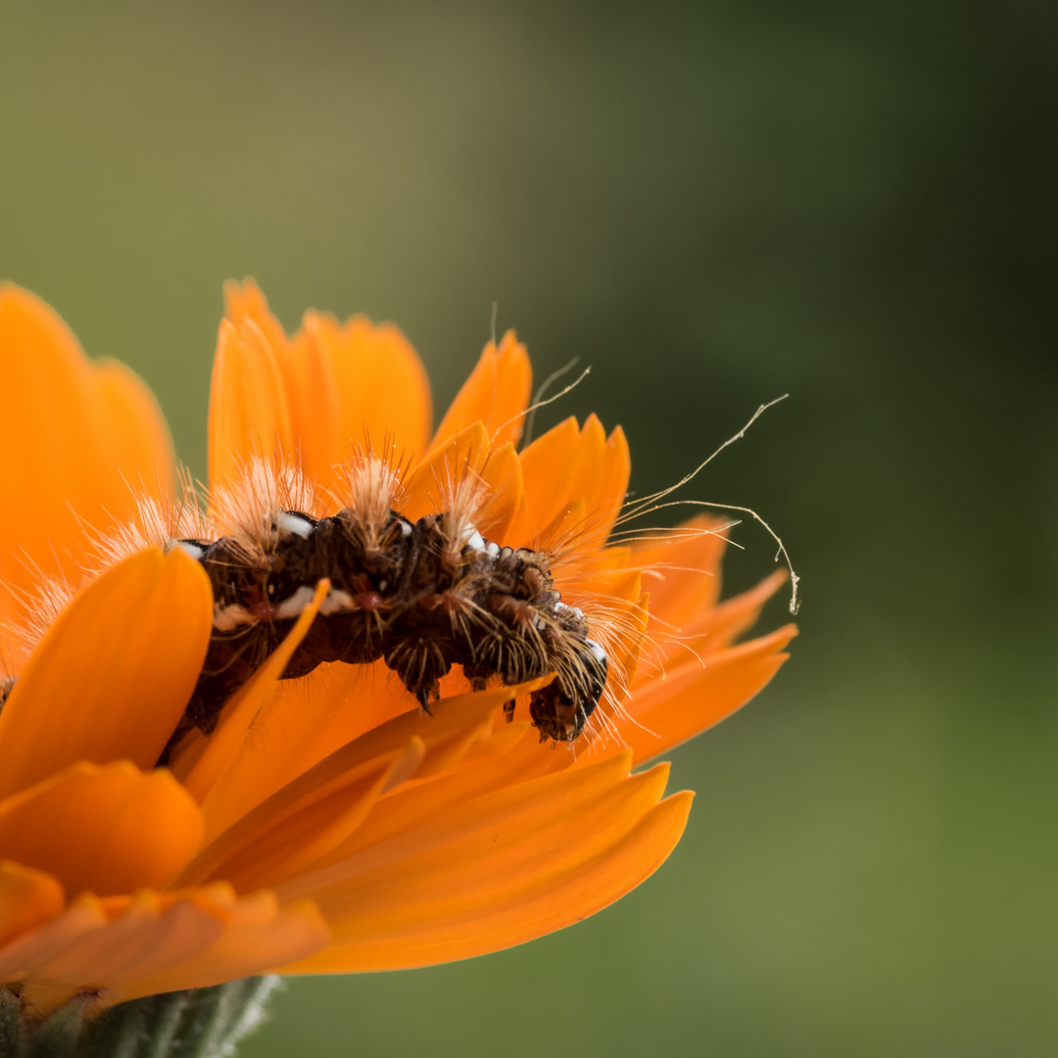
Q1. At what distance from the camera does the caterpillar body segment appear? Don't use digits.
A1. nine centimetres

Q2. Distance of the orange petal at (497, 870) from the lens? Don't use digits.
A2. seven centimetres

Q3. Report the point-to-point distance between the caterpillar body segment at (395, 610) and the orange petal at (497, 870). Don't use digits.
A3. two centimetres

